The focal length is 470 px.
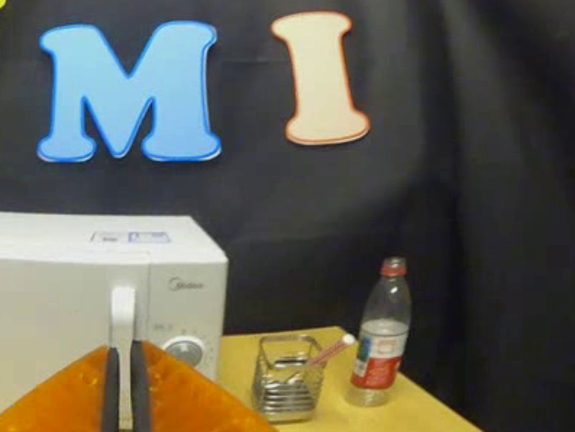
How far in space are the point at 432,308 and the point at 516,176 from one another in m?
0.330

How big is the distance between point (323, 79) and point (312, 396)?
637 millimetres

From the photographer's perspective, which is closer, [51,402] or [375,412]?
[51,402]

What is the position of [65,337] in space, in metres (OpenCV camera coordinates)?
(-0.196, 0.136, 0.395)

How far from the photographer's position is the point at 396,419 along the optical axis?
20.53 inches

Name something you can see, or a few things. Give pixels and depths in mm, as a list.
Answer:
- microwave (32, 312): 381 mm

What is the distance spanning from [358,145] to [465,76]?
0.889 feet

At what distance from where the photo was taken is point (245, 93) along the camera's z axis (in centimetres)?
84.2

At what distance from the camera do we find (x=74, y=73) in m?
0.762

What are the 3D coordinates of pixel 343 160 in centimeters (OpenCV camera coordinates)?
(10.8, -11.4, 87.6)

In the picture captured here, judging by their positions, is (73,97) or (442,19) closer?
(73,97)

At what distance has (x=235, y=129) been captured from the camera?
33.16 inches

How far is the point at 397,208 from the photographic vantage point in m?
0.892

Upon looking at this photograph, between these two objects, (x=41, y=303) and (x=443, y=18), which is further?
(x=443, y=18)

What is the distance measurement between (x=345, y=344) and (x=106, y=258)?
26.6 centimetres

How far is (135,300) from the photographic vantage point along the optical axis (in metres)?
0.400

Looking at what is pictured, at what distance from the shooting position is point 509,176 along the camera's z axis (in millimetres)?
784

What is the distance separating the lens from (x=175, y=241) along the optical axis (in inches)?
19.14
